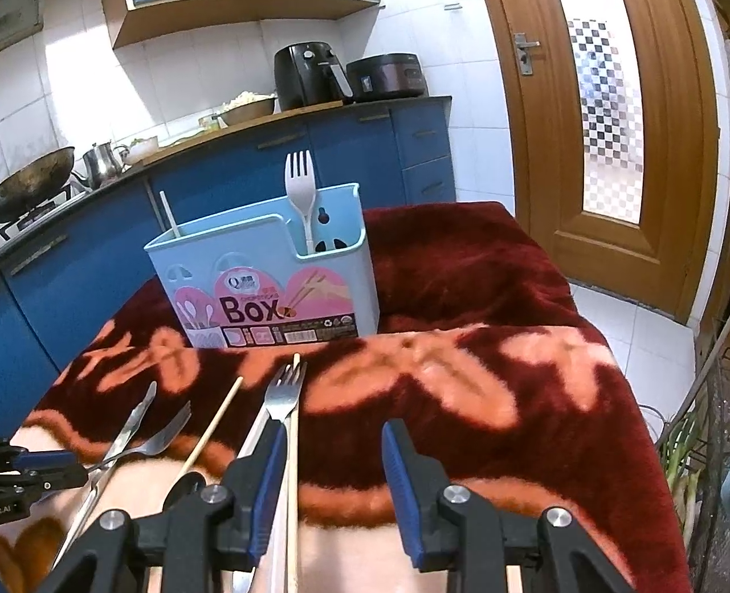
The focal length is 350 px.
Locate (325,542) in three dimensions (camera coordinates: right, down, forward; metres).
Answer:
(-0.017, 0.116, 0.136)

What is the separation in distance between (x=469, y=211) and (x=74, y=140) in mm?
1207

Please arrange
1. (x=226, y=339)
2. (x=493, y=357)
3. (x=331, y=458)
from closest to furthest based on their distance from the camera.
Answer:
(x=331, y=458) → (x=493, y=357) → (x=226, y=339)

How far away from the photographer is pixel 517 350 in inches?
8.95

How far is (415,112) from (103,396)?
1336mm

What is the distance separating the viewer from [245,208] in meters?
0.300

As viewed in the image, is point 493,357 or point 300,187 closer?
point 493,357

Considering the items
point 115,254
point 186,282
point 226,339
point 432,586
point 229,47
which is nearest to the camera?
point 432,586

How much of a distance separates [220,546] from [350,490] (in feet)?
0.387

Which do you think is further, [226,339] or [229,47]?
[229,47]

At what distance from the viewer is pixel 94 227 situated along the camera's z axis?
560 millimetres

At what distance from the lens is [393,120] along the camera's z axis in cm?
114.3

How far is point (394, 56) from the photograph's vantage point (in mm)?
1156

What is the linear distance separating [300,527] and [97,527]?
0.119 metres

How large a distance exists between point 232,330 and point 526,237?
0.341 m

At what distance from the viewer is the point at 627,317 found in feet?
3.608

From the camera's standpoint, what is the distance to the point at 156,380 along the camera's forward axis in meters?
0.266

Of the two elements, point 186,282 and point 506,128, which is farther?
point 506,128

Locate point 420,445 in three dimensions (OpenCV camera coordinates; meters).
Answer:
(0.032, 0.081, 0.179)

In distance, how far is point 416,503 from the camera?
74mm

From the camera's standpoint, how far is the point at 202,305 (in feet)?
0.921

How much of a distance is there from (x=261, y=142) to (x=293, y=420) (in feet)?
2.635

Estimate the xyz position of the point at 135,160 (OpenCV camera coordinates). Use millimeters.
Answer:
(-620, -406, 770)
